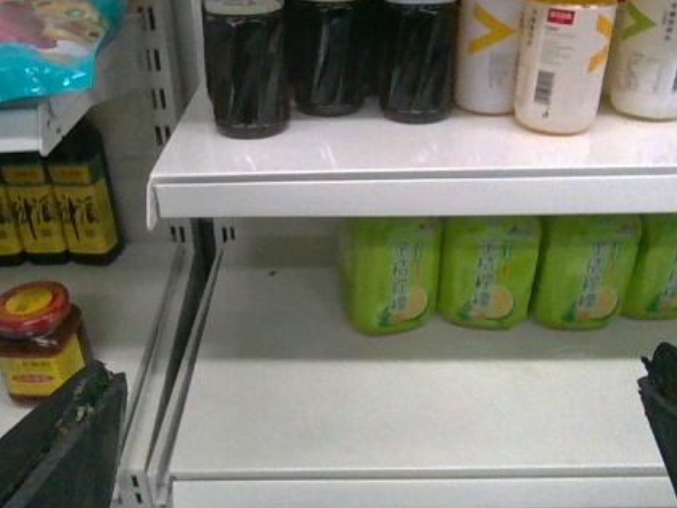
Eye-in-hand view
| estimated depth of the spot at column 121, row 413 | 10.8 centimeters |
| the spot at column 2, row 225 camera range | 80.5 centimeters |
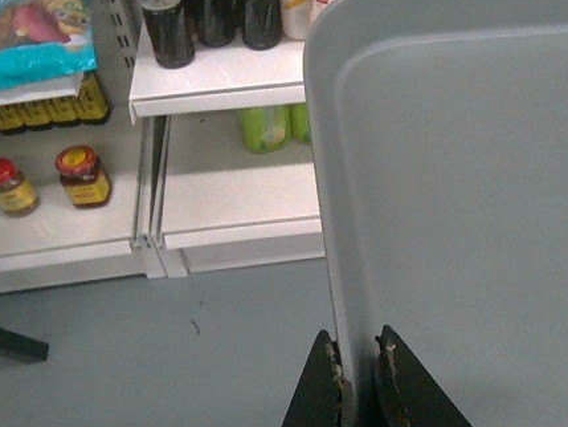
| estimated depth of the spot at column 322, row 19 | 14.5 centimeters |
| the spot at column 380, row 182 camera range | 13.5 centimeters |
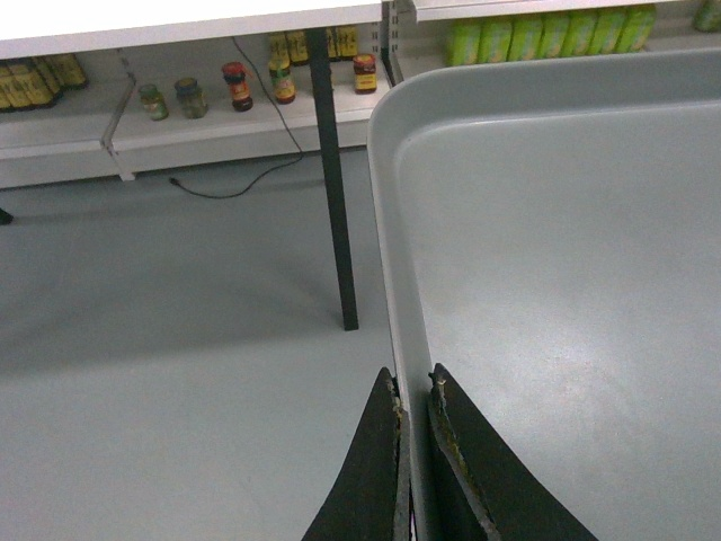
| estimated depth of the spot at column 650, row 397 | 10.3 centimeters |
| the spot at column 184, row 131 camera range | 140.7 centimeters |
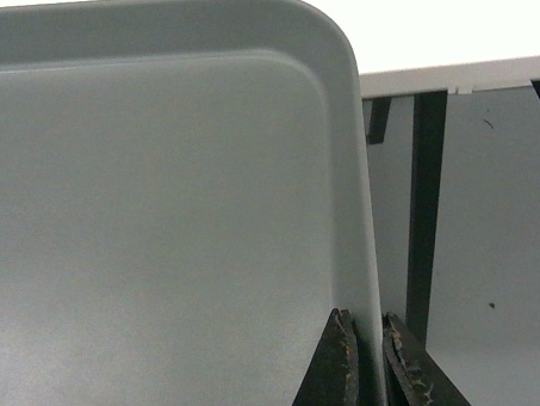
| estimated depth of the spot at column 295, row 361 | 10.3 centimeters |
| the spot at column 54, row 162 camera range | 14.2 centimeters |
